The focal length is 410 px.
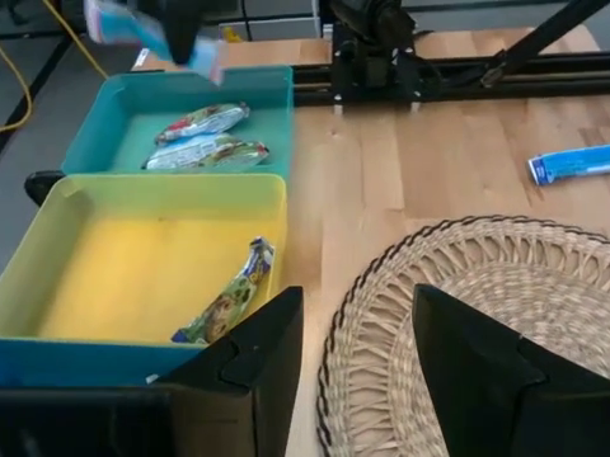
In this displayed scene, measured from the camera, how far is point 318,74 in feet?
2.00

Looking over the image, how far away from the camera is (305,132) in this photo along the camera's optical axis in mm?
566

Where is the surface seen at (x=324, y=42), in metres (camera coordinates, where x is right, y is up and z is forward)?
(0.033, 0.312, 0.689)

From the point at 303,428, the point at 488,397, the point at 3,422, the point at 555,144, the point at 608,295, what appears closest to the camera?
the point at 3,422

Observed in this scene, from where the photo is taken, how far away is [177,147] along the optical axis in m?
0.52

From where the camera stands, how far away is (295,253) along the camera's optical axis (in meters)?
0.45

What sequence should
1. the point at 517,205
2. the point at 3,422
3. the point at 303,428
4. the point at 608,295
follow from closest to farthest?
the point at 3,422
the point at 303,428
the point at 608,295
the point at 517,205

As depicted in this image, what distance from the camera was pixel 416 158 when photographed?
51.5 cm

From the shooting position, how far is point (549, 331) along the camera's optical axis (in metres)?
0.36

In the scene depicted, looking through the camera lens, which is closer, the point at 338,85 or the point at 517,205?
the point at 517,205

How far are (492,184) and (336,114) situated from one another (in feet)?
0.76

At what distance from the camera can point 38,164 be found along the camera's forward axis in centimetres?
187.7

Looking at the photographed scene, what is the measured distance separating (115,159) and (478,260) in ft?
1.55

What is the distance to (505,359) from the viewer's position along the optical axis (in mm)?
63

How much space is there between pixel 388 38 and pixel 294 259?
299 millimetres

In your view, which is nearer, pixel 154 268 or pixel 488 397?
pixel 488 397

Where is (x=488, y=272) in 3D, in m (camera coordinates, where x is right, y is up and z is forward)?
(0.185, -0.044, 0.405)

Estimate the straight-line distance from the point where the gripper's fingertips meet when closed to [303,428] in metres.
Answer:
0.28

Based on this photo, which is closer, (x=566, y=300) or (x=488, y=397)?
(x=488, y=397)

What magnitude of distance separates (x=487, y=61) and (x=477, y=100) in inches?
2.49

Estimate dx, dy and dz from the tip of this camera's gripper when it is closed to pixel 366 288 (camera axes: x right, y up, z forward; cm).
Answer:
(4.7, -4.0, 30.2)

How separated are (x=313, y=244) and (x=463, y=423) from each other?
383 mm

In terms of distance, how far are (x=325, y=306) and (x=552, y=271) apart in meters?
0.23

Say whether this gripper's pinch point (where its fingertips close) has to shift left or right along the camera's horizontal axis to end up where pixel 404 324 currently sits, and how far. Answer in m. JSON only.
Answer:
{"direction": "right", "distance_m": 0.079}

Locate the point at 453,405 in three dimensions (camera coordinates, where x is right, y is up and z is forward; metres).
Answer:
(0.029, -0.035, 0.079)

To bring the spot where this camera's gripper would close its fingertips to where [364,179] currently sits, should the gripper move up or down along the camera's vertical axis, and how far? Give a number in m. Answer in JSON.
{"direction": "up", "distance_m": 0.080}

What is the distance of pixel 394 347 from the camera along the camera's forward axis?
1.217 feet
